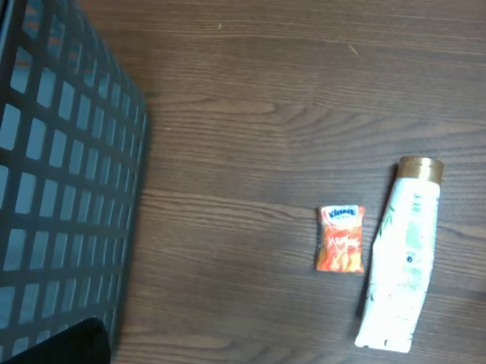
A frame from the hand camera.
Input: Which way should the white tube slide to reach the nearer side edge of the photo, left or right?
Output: Right
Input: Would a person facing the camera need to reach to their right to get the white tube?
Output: No
